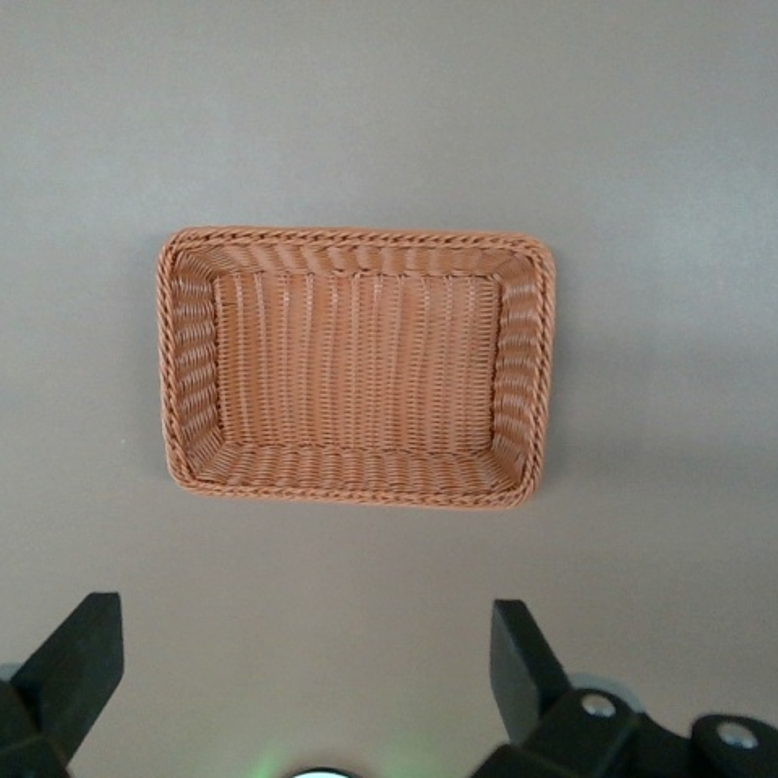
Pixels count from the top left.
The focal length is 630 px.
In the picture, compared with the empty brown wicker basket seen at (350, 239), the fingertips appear lower.
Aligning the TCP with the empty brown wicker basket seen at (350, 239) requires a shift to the right.
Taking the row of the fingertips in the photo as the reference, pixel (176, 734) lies below it.
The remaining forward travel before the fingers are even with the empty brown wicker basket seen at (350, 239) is 15.2 inches.
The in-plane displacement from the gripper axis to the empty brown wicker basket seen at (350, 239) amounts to 0.5 inches right and 6.4 inches up.
